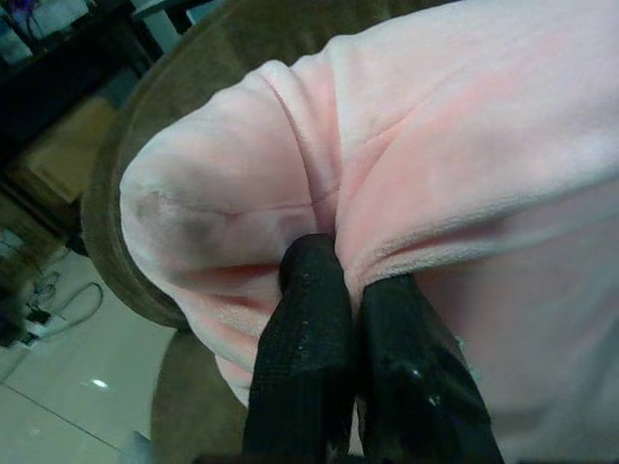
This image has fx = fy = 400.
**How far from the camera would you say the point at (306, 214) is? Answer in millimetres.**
around 103 millimetres

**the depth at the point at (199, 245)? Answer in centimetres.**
around 8.0 centimetres

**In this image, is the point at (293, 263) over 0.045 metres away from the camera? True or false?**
true

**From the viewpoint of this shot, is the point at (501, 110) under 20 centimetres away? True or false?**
true

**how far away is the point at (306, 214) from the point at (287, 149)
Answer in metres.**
around 0.017 metres

